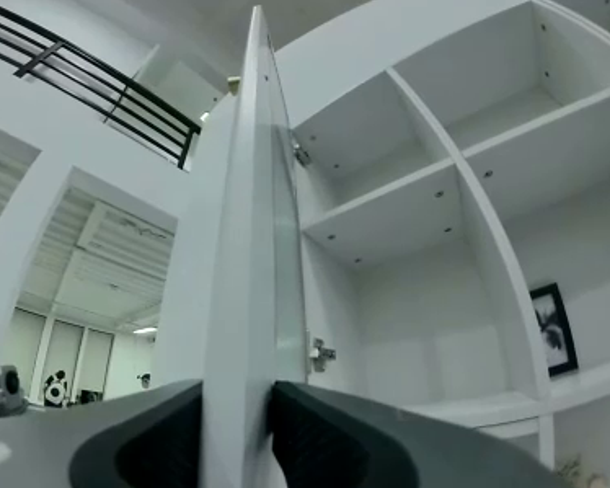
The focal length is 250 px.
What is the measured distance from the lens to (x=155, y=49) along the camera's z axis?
232.2cm

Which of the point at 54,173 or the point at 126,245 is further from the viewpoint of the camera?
the point at 126,245

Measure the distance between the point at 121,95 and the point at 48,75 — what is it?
654mm

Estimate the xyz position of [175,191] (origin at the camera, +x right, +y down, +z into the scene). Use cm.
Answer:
(-91.9, -39.6, 159.4)

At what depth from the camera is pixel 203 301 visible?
0.985 meters

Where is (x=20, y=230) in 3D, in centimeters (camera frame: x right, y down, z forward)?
(-130.6, -9.5, 67.4)

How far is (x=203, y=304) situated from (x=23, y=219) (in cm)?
101.3

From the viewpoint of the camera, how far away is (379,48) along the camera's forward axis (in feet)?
3.133

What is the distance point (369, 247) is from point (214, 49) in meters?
3.519

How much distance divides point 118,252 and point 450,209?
9.055ft

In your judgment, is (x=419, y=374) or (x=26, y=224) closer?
(x=419, y=374)

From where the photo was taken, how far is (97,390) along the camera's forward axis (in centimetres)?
393.9

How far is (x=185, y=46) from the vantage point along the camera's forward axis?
2.417 m

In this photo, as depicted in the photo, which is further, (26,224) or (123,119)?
(123,119)

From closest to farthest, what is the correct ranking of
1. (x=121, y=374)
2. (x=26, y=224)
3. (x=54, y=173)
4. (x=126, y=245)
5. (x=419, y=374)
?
(x=419, y=374) → (x=26, y=224) → (x=54, y=173) → (x=126, y=245) → (x=121, y=374)

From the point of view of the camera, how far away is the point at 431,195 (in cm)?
39.2

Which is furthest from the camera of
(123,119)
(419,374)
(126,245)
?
(126,245)

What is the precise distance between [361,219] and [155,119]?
7.699 ft

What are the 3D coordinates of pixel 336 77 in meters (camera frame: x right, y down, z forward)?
(0.173, -0.761, 1.048)

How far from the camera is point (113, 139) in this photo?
1.258 metres

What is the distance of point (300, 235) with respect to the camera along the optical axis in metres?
0.435

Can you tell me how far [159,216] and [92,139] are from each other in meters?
0.685

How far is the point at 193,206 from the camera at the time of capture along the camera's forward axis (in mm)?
1498
